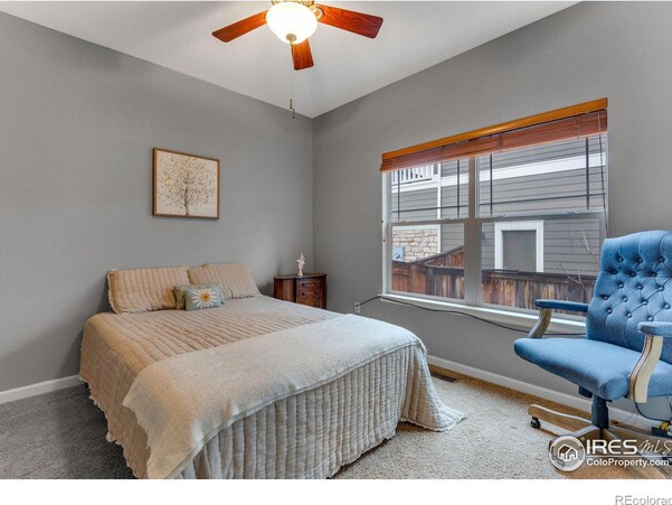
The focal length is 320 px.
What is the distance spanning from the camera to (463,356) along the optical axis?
8.93ft

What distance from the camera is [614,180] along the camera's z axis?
6.70 feet

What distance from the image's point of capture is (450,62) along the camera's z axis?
2783 mm

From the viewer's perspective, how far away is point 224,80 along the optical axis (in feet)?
10.1

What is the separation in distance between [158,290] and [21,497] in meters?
1.63

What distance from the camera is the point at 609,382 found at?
1.37 m

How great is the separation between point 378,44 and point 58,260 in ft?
9.85

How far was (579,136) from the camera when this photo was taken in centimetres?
216

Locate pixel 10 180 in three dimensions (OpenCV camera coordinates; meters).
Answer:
(-2.30, -0.50, 2.18)

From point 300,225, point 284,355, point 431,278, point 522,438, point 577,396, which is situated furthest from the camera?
point 300,225

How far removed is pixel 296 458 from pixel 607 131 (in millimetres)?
2603

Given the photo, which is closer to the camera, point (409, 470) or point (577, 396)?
point (409, 470)

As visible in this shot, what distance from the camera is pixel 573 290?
2.34m

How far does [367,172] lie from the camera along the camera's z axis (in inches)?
136

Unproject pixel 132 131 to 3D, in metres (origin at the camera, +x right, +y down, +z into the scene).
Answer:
(-1.76, -1.04, 2.69)

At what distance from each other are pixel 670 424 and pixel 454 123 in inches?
94.8

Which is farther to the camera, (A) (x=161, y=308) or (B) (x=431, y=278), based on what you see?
(B) (x=431, y=278)

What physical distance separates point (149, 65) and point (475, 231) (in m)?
3.21

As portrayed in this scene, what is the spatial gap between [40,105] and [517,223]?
12.2ft

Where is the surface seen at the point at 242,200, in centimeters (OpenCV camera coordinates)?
(-102, -56, 340)

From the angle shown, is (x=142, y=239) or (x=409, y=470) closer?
(x=409, y=470)

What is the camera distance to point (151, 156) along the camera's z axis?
2.80m

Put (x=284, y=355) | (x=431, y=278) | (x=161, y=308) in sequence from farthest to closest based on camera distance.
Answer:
(x=431, y=278) → (x=161, y=308) → (x=284, y=355)
